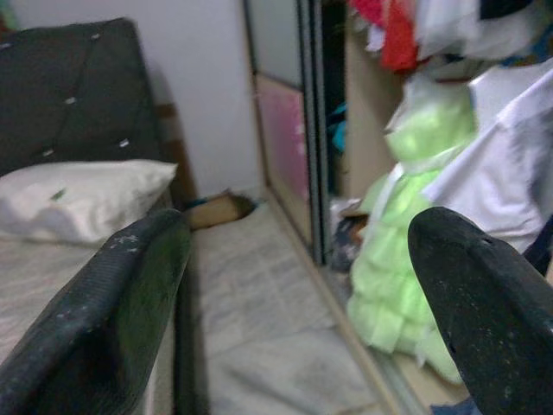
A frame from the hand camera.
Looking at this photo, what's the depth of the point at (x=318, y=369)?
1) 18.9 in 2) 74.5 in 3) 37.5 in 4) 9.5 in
3
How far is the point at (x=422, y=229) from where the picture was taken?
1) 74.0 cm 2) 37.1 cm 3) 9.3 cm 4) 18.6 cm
3
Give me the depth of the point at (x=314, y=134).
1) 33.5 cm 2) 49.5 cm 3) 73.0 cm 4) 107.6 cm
4
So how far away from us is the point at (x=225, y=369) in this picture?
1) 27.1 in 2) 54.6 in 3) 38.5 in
3
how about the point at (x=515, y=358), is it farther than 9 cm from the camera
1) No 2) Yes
1
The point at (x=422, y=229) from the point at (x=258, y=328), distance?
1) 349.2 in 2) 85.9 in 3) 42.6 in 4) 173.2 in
3
